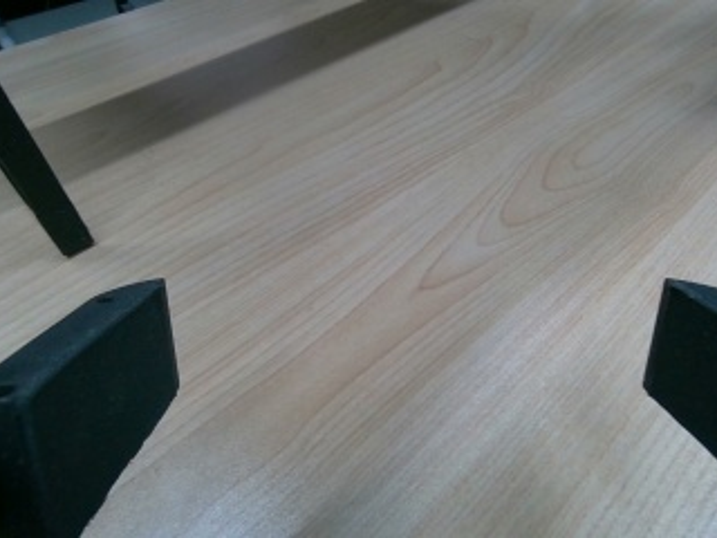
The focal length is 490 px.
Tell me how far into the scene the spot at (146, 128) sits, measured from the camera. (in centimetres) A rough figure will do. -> approximately 20 centimetres
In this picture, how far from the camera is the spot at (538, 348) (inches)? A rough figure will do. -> approximately 4 inches
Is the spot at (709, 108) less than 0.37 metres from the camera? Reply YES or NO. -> YES
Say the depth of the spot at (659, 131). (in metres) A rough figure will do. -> approximately 0.16 metres
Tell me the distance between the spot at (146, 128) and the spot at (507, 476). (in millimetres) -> approximately 190 millimetres
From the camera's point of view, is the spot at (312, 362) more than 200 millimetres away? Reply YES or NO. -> NO
